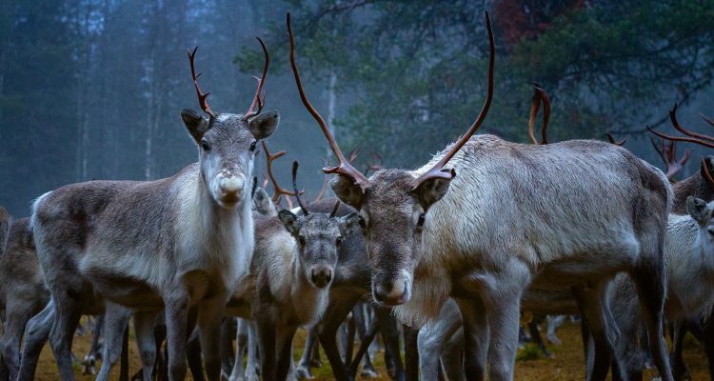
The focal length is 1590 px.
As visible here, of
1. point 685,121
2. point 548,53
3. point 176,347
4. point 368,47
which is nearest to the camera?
point 176,347

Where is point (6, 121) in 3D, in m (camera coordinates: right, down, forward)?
(-6.74, -1.33, 30.47)

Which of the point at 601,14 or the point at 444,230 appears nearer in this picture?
the point at 444,230

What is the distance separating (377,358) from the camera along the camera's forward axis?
19687 millimetres

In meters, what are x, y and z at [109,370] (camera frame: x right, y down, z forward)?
(-1.89, 1.37, 12.07)

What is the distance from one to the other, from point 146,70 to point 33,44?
8493 mm

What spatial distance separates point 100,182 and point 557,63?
16.5 meters

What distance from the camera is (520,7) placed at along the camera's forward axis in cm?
3144

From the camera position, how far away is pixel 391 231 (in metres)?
7.39

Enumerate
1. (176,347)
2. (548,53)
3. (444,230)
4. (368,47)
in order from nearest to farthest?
1. (444,230)
2. (176,347)
3. (548,53)
4. (368,47)

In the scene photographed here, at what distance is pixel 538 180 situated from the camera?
29.6ft

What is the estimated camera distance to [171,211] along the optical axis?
35.4 ft

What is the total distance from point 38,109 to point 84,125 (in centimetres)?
383

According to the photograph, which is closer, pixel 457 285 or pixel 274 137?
pixel 457 285

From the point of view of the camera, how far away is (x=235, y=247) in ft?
34.1

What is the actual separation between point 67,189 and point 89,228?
740 millimetres

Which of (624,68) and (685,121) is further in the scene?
(685,121)

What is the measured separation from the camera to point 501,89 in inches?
1200

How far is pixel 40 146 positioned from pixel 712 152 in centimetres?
1600

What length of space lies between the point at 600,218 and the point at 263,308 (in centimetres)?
425

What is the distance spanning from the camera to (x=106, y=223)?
11.6 metres

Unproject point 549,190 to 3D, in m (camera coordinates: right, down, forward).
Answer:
(1.10, 0.00, 9.01)

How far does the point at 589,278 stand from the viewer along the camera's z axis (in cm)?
930
